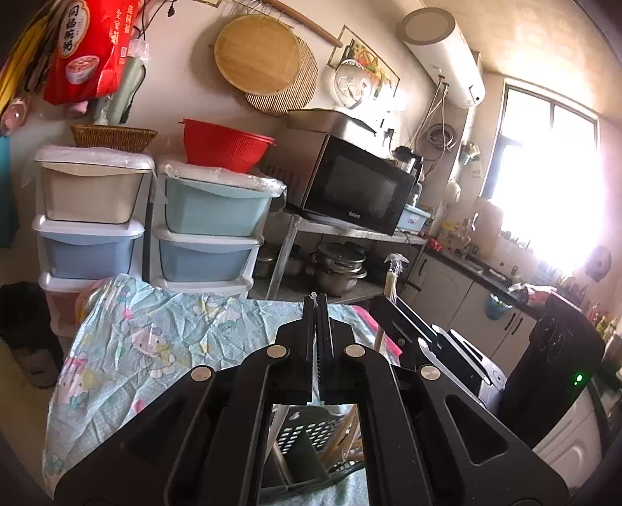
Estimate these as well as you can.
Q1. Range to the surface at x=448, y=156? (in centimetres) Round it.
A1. The camera is separated from the surface at x=448, y=156 by 159 cm.

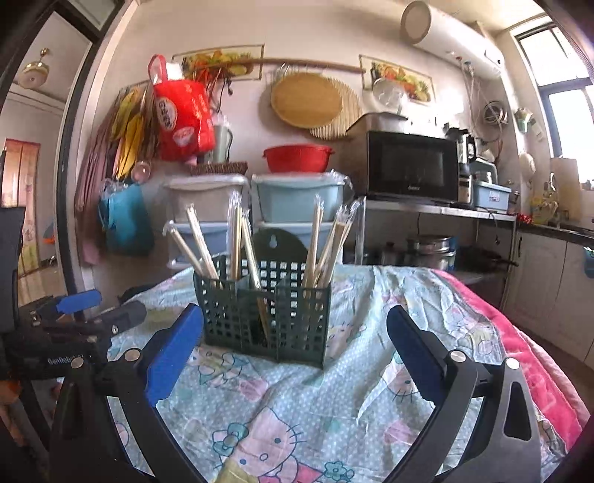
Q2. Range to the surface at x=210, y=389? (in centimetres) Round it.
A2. The camera is separated from the surface at x=210, y=389 by 20 cm.

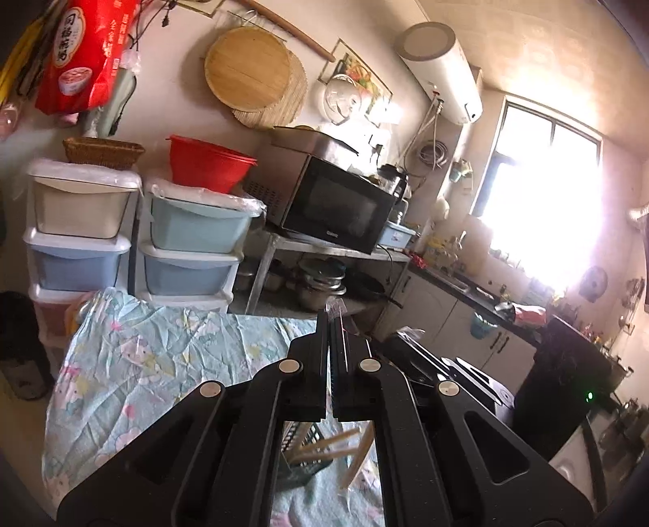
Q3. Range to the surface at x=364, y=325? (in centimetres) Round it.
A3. The camera is separated from the surface at x=364, y=325 by 174 cm.

